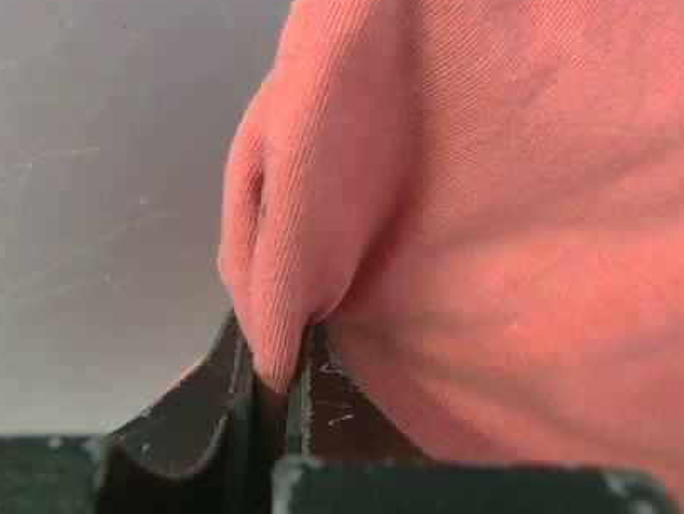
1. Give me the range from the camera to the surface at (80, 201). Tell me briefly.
Close to 19.6 cm.
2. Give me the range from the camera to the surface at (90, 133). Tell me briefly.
Close to 18.4 cm.
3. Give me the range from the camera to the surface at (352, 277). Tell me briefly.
Close to 14.4 cm.
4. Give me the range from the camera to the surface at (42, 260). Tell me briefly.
Close to 20.1 cm.
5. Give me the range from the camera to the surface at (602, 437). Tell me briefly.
Close to 17.0 cm.
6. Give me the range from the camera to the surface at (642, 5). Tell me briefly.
Close to 13.7 cm.
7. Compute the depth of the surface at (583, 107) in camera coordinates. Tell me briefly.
It's 14.0 cm away.
